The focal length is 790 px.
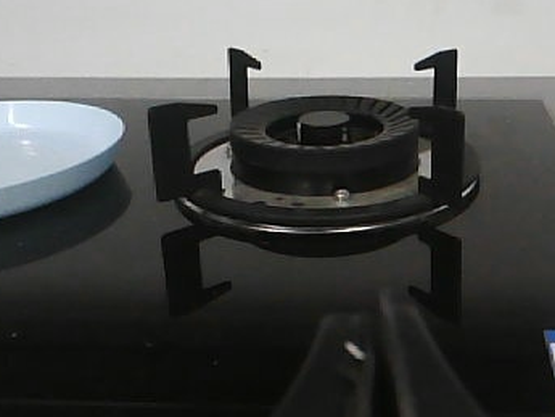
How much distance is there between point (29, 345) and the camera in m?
0.314

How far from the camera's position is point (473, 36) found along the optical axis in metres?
0.686

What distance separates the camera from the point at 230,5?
2.337 ft

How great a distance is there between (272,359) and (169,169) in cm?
14.9

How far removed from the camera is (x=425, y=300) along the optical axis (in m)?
0.323

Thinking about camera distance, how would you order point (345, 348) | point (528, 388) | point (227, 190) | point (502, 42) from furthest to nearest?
point (502, 42)
point (227, 190)
point (528, 388)
point (345, 348)

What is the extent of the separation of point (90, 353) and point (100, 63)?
1.638 feet

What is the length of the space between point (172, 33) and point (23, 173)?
0.279 m

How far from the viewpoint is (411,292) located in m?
0.330

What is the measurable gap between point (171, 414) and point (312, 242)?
13.2cm

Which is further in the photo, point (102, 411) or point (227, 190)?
point (227, 190)

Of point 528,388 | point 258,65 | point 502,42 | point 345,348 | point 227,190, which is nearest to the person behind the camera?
point 345,348

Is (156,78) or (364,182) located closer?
(364,182)

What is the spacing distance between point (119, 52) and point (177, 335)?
490mm

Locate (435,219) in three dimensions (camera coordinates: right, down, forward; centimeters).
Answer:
(7.9, 0.6, 39.2)

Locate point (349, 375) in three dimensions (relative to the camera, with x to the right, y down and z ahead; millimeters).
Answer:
(9, 19, 94)

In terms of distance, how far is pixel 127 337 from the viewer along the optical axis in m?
0.314

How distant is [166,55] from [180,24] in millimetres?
33

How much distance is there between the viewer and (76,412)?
0.274 m

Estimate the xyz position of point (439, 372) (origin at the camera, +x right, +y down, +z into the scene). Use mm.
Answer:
(19, 19, 92)

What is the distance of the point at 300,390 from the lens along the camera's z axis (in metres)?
0.092

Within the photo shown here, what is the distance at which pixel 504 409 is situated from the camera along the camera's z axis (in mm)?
257

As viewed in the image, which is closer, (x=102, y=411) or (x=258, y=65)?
(x=102, y=411)
